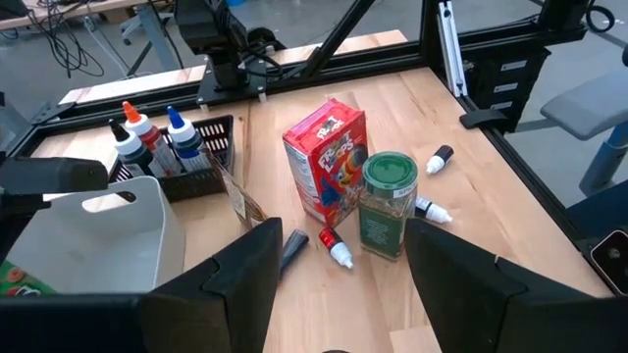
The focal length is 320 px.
**To keep clear of the oregano jar, which way should the gripper head, left or right, from the camera's view?**
Left.

**Suppose the oregano jar were carried across to the other side of the gripper. Would the gripper then be to the left of it, as the camera sees it?**
No.

